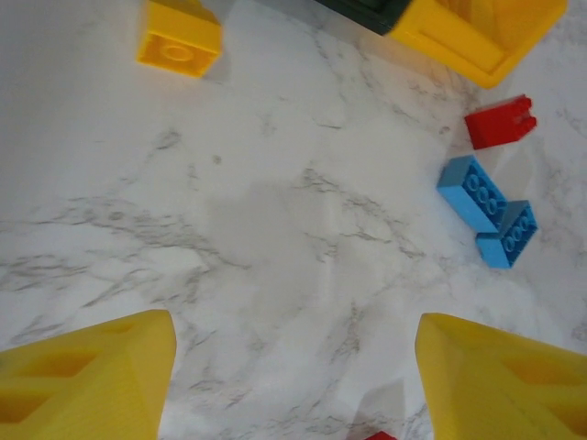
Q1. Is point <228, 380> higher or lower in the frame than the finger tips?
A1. lower

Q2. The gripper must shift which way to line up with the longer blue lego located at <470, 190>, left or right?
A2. right

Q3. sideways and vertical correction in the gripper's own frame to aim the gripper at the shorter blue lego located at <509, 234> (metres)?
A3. right 0.183 metres, down 0.091 metres

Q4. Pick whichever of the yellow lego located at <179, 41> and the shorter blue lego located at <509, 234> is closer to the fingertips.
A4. the yellow lego

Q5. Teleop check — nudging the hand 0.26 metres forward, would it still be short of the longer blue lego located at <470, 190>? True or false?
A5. false

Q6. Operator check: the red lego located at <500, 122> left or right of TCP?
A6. right

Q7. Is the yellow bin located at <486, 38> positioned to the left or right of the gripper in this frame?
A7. right

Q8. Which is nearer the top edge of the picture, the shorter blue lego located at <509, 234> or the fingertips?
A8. the shorter blue lego located at <509, 234>

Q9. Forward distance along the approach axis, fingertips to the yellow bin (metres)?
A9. 0.215 metres

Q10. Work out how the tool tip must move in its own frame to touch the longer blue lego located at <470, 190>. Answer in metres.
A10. right 0.133 metres, down 0.044 metres, forward 0.185 metres

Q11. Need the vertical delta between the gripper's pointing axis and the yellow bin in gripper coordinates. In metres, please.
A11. up 0.060 metres

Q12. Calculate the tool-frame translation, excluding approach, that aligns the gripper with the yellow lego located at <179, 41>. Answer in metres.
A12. left 0.051 metres, up 0.064 metres

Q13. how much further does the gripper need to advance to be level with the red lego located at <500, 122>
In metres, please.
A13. 0.227 metres

